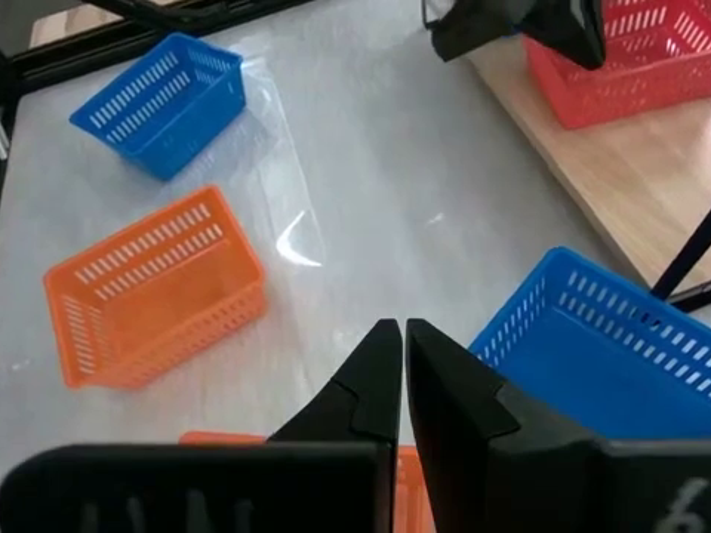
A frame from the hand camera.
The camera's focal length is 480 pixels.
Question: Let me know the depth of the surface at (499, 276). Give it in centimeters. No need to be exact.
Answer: roughly 37 cm

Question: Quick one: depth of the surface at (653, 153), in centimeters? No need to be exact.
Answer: roughly 36 cm

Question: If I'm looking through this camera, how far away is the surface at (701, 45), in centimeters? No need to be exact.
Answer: roughly 38 cm

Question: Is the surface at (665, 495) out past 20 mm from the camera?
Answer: yep

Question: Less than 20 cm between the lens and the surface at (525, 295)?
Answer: nope

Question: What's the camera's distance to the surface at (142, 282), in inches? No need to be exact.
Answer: roughly 17 in

